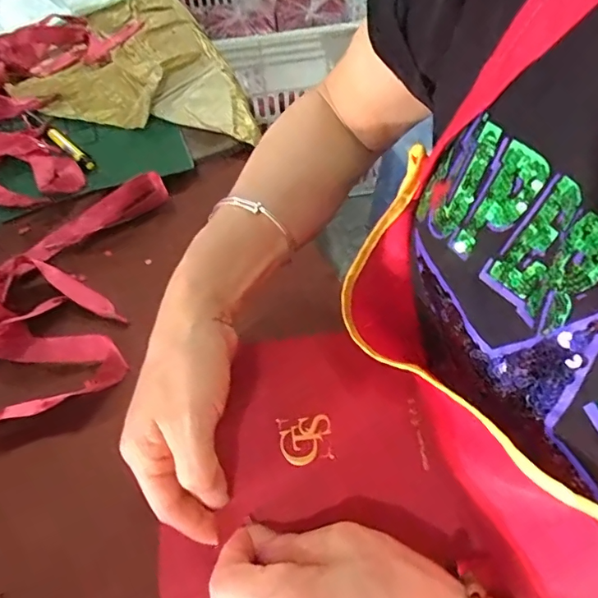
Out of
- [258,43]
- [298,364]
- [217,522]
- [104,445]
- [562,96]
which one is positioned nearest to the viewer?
[562,96]

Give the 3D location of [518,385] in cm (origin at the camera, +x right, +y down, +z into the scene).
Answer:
(8.0, 3.1, 17.6)

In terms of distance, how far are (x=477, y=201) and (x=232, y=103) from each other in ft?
1.394

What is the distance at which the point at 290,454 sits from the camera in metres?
0.268

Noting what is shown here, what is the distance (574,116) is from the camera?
15.5 centimetres

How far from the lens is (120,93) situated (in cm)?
52.8

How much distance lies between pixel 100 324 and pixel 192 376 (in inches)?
7.61

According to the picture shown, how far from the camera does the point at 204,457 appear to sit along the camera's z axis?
0.232m

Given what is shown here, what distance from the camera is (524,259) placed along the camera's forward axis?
0.173 m

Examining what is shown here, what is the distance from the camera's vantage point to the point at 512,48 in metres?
0.172

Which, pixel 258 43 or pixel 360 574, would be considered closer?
pixel 360 574

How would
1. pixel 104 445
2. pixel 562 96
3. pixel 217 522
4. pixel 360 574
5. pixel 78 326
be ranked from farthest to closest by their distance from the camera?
pixel 78 326 → pixel 104 445 → pixel 217 522 → pixel 360 574 → pixel 562 96

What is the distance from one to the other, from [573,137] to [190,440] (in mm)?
197

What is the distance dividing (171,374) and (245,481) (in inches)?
3.02

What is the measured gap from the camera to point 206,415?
23.4 cm

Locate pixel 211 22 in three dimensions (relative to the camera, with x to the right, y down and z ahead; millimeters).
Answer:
(-197, -622, 1095)

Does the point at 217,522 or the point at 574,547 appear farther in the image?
the point at 217,522

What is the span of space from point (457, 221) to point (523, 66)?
0.058 m

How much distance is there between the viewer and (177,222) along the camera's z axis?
1.525 feet

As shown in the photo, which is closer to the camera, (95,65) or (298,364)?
(298,364)

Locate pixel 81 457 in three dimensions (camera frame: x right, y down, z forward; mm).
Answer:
(-151, 110, 338)

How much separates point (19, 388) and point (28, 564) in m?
0.125

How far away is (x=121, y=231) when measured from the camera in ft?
1.472
